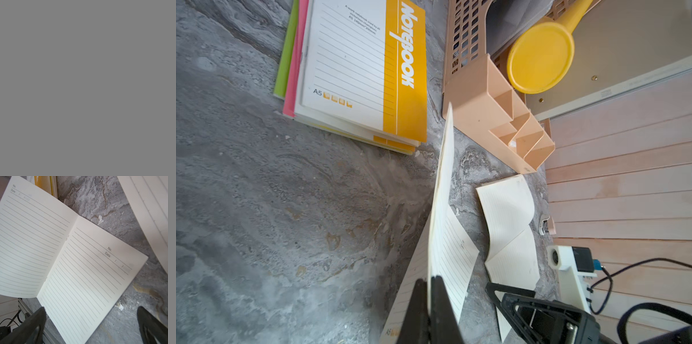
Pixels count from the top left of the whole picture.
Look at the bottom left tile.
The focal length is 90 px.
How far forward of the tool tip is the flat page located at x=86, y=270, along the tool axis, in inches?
It's 3.1 inches.
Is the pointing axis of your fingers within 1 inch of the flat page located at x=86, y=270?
Yes.
